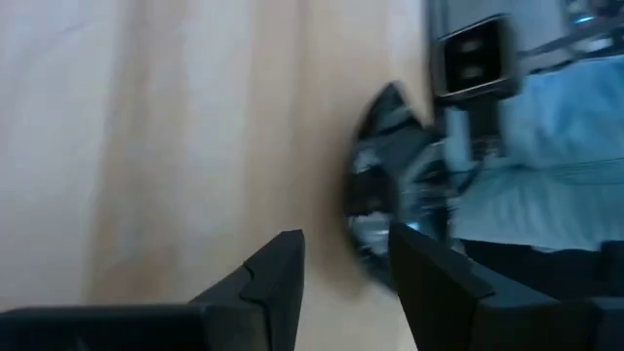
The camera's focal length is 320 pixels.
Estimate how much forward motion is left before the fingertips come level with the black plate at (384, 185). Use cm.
~3.0 centimetres.
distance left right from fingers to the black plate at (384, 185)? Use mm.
Right 20 millimetres.
